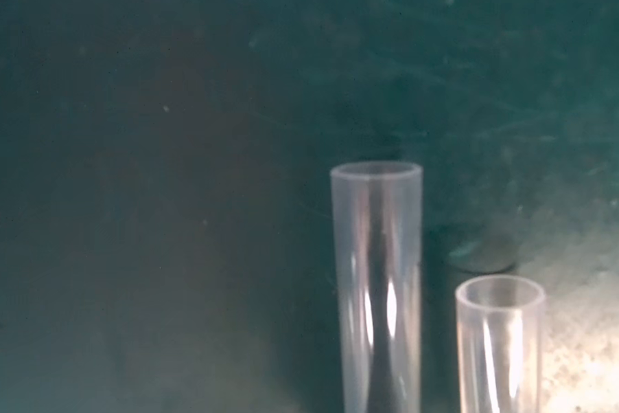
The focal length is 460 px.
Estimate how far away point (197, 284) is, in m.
0.093
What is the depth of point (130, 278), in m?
0.094
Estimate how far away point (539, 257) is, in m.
0.087
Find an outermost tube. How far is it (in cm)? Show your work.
Pixel: (380, 326)
Edges: (344, 384), (419, 384)
Size in the image = 419 - 344 = 75 px
Real size ~ 1.5 cm
Distance from the camera = focal length * real size / size in the image = 460 * 1.5 / 75 = 9.2 cm
